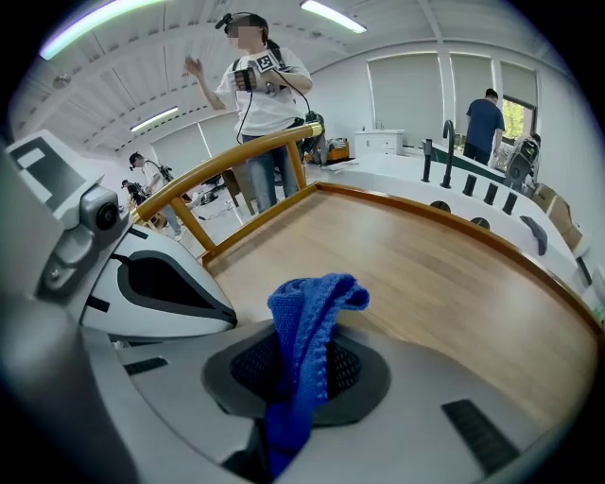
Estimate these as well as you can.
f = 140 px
The surface at 400,243 is how far from the camera (cm)? -> 15.1
What's the distance from my viewpoint to the surface at 227,214 (cm)? -> 230.2
How far back from the lens is the surface at 345,354 (cm)? -> 6.1
Where along the depth axis is the surface at 397,314, counting from the camera (cm)? -> 10.1
The surface at 351,155 and the surface at 254,280: distance (cm)? -> 422.2
What's the z-distance of the surface at 331,324 from the camera (cm)? -> 7.2
